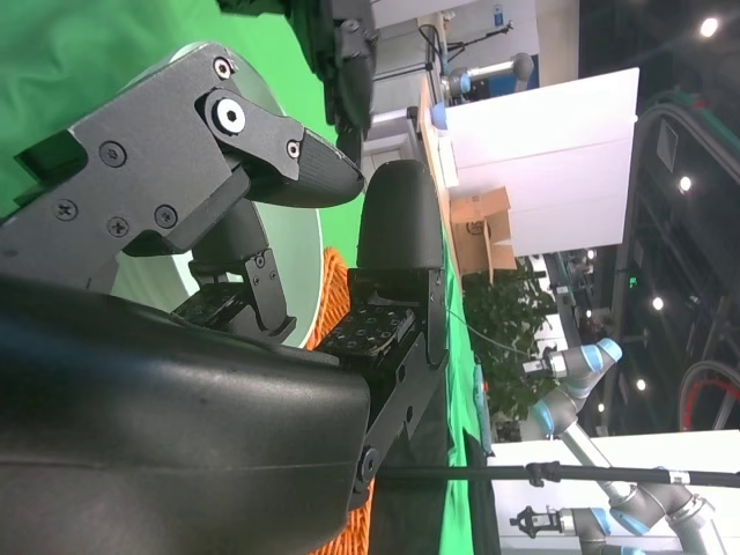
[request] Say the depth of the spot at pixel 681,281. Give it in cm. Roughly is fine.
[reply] Approx. 447 cm
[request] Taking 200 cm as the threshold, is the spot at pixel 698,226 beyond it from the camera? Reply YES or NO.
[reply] YES
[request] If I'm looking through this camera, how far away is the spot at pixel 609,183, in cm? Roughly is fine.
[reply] Approx. 248 cm
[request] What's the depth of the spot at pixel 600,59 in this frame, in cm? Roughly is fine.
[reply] Approx. 471 cm
